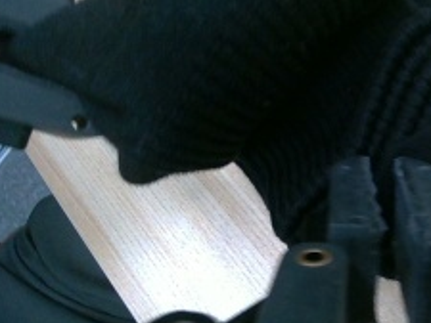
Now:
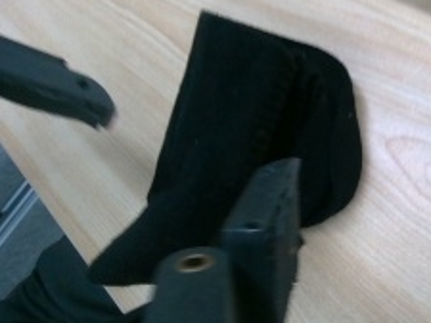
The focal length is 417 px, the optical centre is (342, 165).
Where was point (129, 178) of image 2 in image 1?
hidden
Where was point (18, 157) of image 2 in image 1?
out of view
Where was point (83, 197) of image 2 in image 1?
[81, 163]
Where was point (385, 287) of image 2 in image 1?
out of view
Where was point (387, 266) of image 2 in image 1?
out of view
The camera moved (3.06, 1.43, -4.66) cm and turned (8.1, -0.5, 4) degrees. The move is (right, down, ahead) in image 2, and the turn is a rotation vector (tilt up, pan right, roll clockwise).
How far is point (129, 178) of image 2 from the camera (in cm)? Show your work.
In image 1: hidden, so can't triangulate
Depth ≈ 21.3 cm
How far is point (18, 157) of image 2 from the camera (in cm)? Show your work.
In image 1: out of view, so can't triangulate
Depth ≈ 25.3 cm
